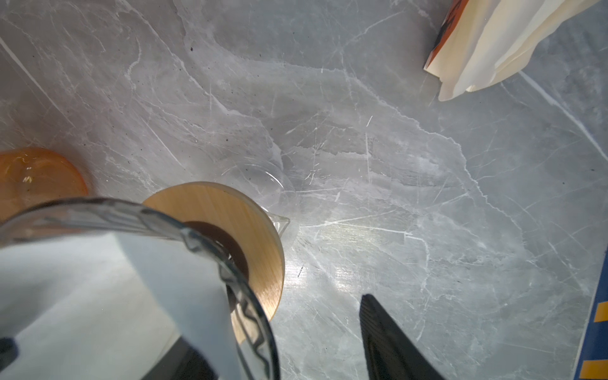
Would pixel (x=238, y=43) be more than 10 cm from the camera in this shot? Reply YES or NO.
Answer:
YES
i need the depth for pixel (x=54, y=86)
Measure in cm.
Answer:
23.6 cm from the camera.
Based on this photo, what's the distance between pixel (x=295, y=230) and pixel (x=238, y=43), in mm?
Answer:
200 mm
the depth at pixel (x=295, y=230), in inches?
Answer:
The camera is 9.7 in from pixel (x=295, y=230).
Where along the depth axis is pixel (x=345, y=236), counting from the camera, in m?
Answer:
It's about 0.246 m away.
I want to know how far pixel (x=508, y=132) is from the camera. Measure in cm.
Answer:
Close to 22.6 cm.
